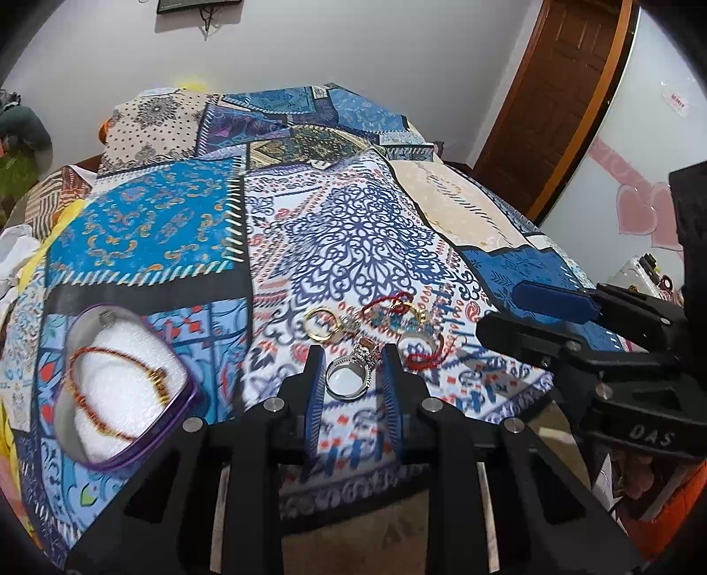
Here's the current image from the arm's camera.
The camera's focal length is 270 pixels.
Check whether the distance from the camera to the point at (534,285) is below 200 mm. Yes.
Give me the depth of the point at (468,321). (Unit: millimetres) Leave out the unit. 160
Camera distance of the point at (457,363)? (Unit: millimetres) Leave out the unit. 134
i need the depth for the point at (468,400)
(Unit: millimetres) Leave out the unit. 113
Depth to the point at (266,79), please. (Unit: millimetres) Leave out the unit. 1025
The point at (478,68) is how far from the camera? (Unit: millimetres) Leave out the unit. 1298
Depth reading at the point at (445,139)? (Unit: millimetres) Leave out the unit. 1782
